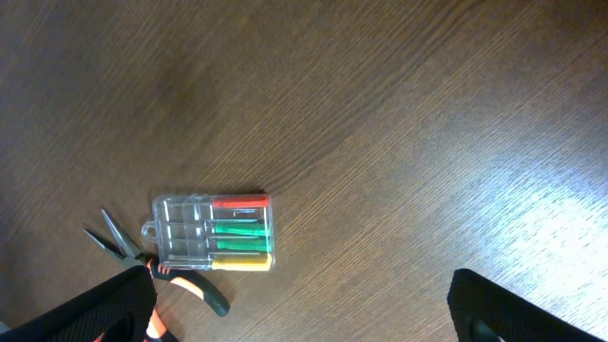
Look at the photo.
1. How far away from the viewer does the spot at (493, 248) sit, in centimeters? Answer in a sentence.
Seen from the camera, the spot at (493, 248) lies at a depth of 27.4 cm.
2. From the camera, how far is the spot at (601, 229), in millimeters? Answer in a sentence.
From where the picture was taken, the spot at (601, 229) is about 260 mm away.
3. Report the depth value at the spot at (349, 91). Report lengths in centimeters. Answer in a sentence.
In this image, the depth of the spot at (349, 91) is roughly 26.7 cm.
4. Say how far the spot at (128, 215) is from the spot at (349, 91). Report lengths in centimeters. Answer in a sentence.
The actual distance between the spot at (128, 215) and the spot at (349, 91) is close to 24.9 cm.
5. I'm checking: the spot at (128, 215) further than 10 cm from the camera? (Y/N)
Y
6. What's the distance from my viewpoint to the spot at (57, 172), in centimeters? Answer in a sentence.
The distance from the camera to the spot at (57, 172) is 31.4 cm.
